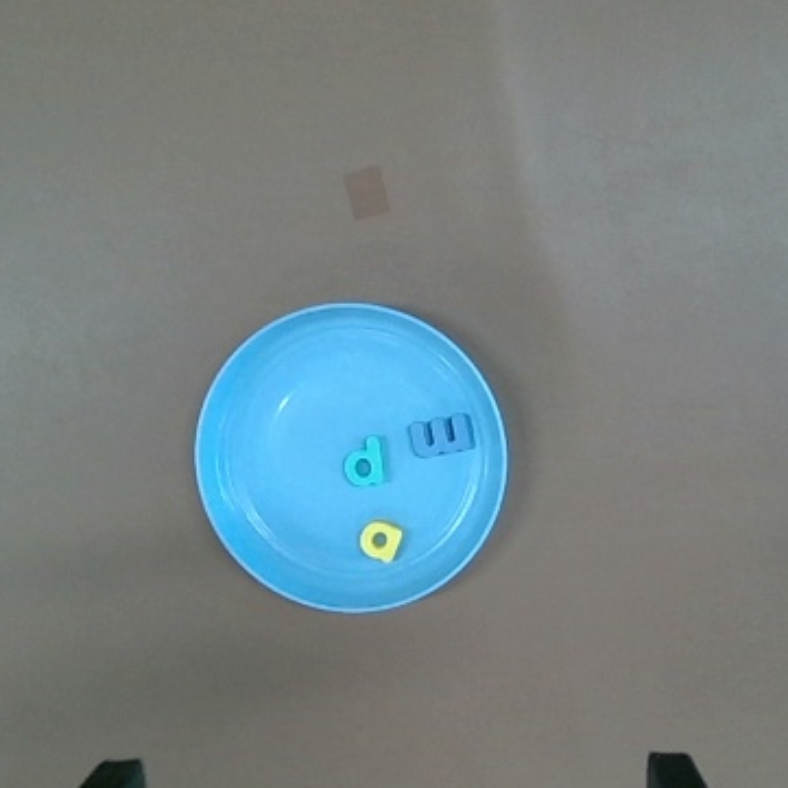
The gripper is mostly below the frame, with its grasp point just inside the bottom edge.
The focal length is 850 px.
1. From the wrist camera, does the blue plate seen at x=352, y=431 show up left or right of the gripper?
left
2. Looking down the gripper's axis, how far ahead of the tips is the blue plate seen at x=352, y=431? Answer in cm. Digits only.
39.2
3. In the image seen by the wrist camera, must the arm shift upward or downward to aim at the blue plate seen at x=352, y=431?
up
